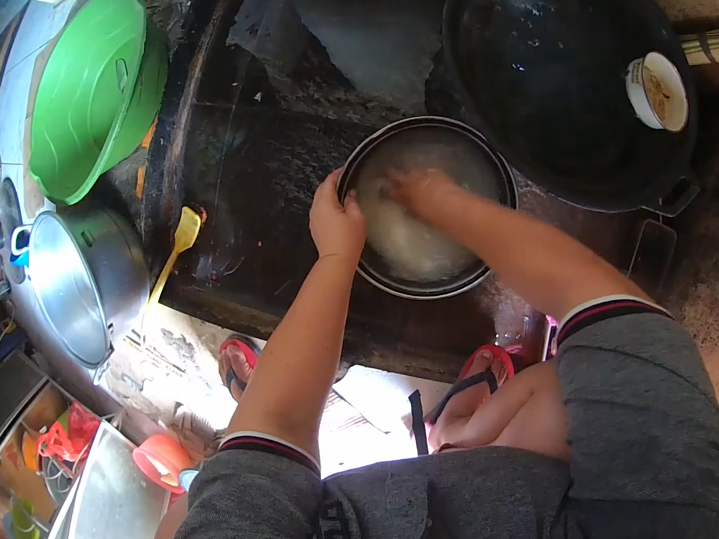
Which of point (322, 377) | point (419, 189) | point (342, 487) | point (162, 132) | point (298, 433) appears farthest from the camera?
point (162, 132)

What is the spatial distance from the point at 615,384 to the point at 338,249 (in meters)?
0.300

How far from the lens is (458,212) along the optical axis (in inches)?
13.52

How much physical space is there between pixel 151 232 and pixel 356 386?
1.638ft

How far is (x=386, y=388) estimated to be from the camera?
1.784 ft

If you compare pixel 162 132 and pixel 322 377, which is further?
pixel 162 132

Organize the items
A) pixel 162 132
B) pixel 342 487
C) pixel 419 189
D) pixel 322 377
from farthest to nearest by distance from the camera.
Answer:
pixel 162 132, pixel 419 189, pixel 322 377, pixel 342 487

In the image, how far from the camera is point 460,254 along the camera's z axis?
1.430 feet

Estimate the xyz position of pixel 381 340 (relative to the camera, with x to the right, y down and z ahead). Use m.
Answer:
(0.040, 0.135, 0.591)

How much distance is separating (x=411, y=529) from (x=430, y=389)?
0.414 meters

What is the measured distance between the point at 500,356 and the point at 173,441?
93.4cm

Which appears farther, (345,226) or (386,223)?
(386,223)

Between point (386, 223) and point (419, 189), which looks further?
point (386, 223)

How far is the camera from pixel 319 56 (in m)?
0.451

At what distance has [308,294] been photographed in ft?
1.081

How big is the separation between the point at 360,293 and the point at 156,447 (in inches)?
31.87

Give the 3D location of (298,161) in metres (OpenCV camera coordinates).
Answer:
(-0.108, -0.182, 0.513)

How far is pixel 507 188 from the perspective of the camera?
0.363 meters

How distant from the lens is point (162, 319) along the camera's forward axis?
575mm

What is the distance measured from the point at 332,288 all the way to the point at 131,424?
1048 mm

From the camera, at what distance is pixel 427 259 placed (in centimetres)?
45.0

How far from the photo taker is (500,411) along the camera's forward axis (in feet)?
0.928

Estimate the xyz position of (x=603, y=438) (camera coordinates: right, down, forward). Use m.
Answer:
(0.130, 0.092, 0.115)
